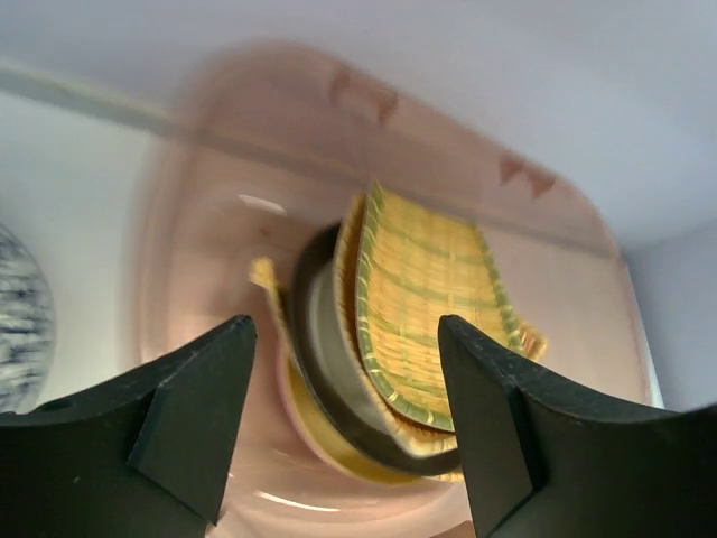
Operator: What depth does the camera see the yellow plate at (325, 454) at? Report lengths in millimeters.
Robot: About 341 mm.
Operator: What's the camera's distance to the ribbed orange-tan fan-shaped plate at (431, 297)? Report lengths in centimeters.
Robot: Its depth is about 39.4 cm.
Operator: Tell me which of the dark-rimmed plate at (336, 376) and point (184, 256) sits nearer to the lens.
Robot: Pretty sure it's the dark-rimmed plate at (336, 376).
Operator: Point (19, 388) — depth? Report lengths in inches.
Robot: Its depth is about 10.7 in.
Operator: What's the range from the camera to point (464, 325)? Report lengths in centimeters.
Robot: Estimated at 12.7 cm.
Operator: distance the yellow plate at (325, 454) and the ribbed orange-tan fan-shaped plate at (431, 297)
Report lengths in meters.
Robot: approx 0.160 m
